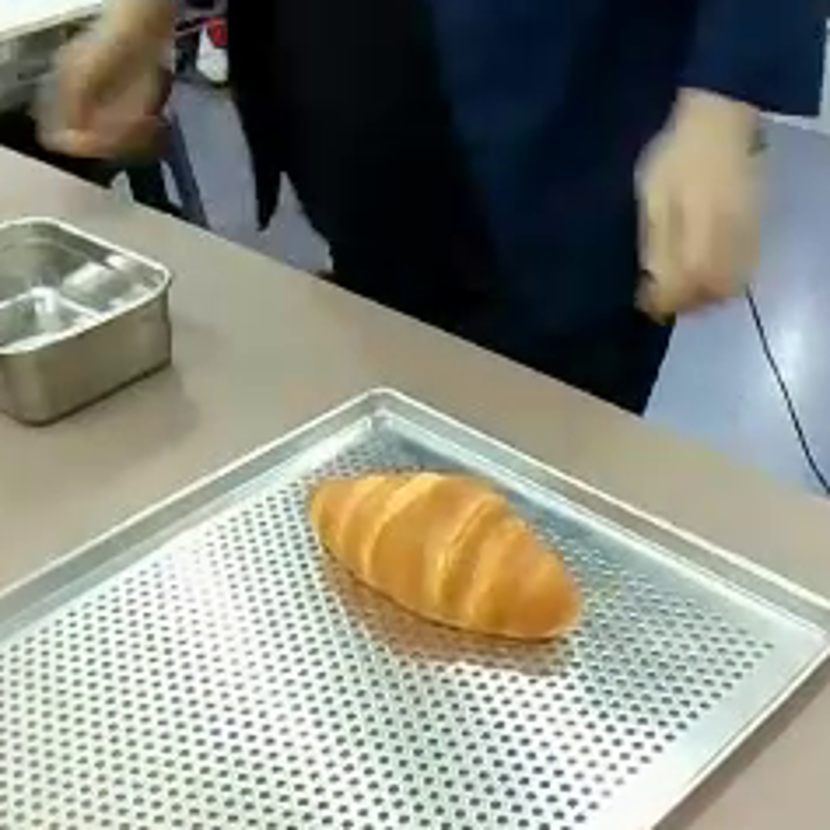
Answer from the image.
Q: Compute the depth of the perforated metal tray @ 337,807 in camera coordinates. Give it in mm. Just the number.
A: 479
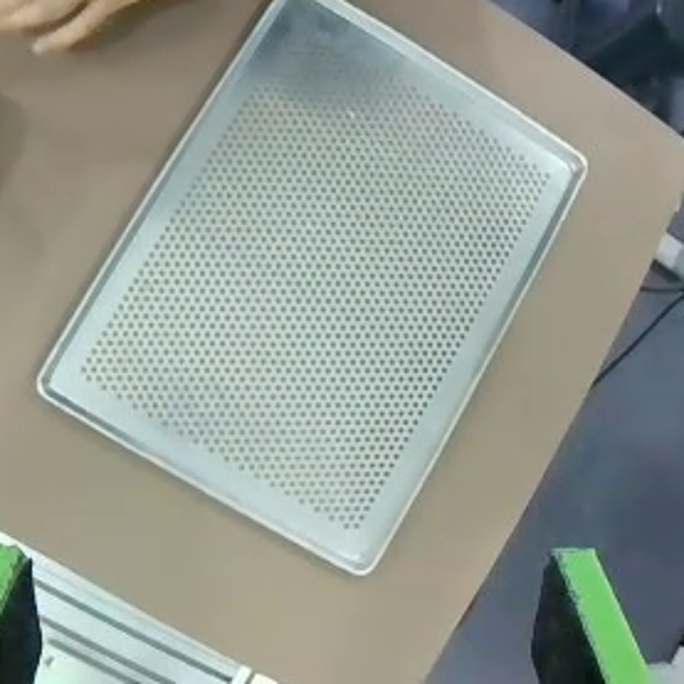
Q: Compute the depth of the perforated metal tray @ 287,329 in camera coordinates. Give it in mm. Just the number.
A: 711
